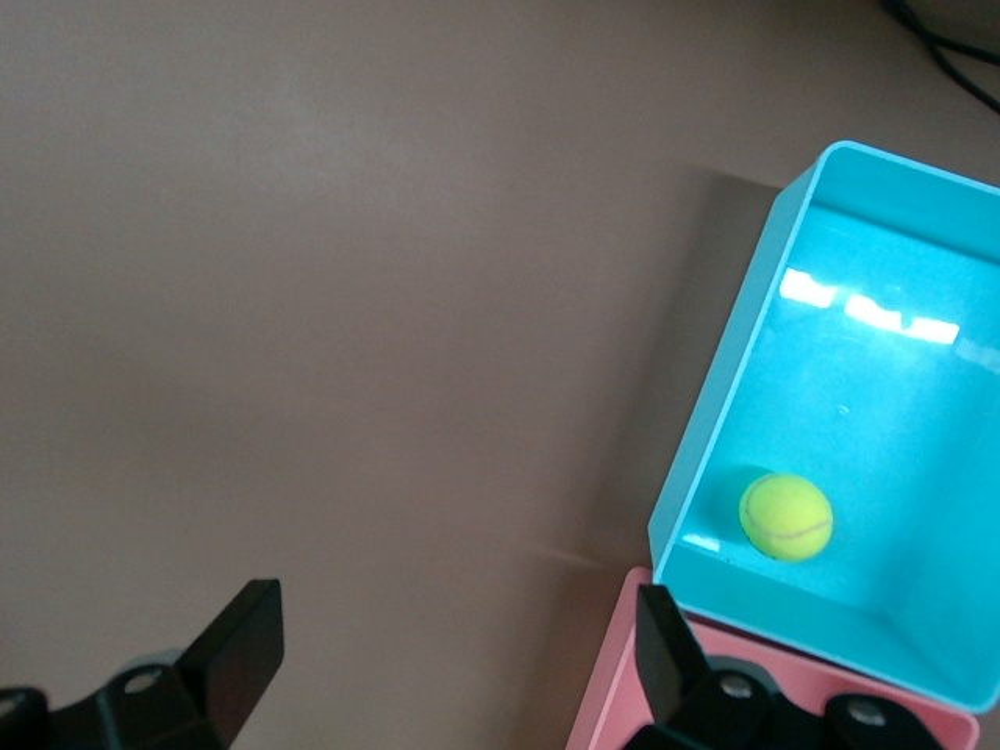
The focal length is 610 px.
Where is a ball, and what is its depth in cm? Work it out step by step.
Position in the image: (785, 517)
Edge pixels: (786, 474), (786, 560)
Apparent size = 560 - 474 = 86 px
True size ≈ 6.3 cm
Depth = focal length · true size / apparent size = 610 · 6.3 / 86 = 44.7 cm
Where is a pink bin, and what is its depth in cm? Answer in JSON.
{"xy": [602, 705], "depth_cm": 42.6}
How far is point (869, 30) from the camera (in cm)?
44.9
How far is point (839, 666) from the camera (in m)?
0.44
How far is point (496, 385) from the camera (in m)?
0.50
